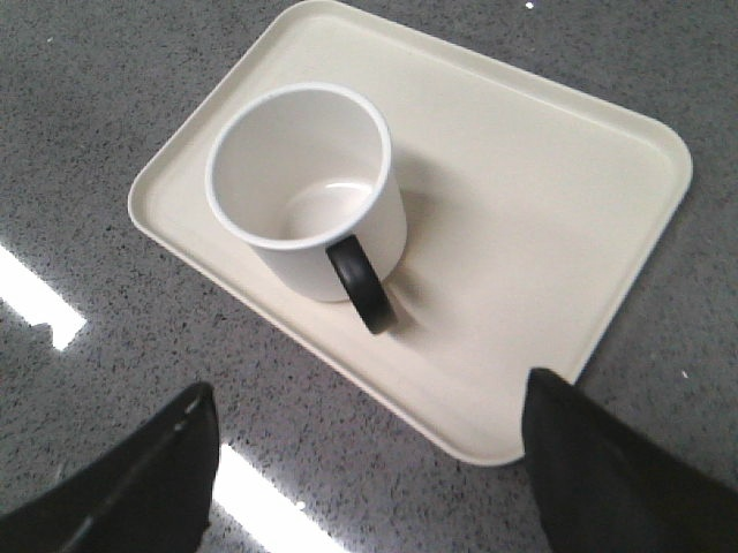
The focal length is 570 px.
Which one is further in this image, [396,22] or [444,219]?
[396,22]

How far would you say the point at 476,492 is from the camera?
11.02 inches

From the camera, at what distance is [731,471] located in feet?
0.861

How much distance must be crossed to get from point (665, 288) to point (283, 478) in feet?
0.740

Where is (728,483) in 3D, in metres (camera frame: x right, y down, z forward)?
(0.165, 0.101, 0.261)

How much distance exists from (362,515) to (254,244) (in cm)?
14.6

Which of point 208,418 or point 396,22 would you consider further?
point 396,22

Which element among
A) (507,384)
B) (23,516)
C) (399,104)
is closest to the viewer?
(23,516)

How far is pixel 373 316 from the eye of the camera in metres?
0.268

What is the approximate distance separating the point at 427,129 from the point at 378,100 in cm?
4.3

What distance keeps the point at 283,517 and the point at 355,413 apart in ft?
0.208

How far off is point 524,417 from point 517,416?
7.31 inches

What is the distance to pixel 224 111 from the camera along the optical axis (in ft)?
1.363

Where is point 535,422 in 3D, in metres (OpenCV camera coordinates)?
(0.032, 0.030, 0.107)

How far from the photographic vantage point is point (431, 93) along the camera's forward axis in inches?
15.12

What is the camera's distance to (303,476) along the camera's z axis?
300 millimetres

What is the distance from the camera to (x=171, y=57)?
45.4 centimetres

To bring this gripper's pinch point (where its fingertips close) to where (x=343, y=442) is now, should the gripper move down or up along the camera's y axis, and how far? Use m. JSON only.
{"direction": "down", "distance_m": 0.064}

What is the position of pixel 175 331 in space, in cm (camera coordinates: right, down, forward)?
(-11.7, 4.2, 35.1)

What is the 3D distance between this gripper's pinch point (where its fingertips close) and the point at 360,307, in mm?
147

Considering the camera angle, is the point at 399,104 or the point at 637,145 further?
the point at 399,104

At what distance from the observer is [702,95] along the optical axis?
0.345 meters

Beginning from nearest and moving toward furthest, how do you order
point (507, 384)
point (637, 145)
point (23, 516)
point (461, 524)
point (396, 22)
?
point (23, 516), point (461, 524), point (507, 384), point (637, 145), point (396, 22)

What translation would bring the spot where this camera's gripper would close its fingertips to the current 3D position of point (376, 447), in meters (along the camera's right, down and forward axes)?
(0.003, 0.065, 0.182)

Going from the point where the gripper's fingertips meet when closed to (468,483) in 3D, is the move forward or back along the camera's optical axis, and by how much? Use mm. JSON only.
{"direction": "forward", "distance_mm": 166}

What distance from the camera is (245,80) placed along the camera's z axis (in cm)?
42.1

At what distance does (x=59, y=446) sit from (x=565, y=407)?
0.331 metres
